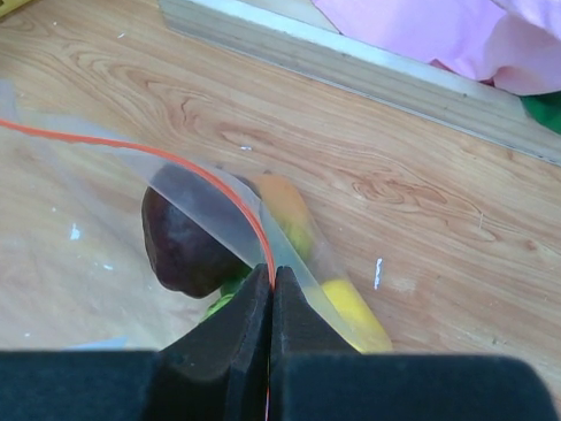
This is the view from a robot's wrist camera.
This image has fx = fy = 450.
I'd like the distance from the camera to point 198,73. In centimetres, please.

Close to 41.7 centimetres.

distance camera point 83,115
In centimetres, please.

Somewhere near 40.4 centimetres.

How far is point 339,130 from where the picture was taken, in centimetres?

The depth is 40.2 centimetres.

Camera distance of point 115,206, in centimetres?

Approximately 38.1 centimetres.

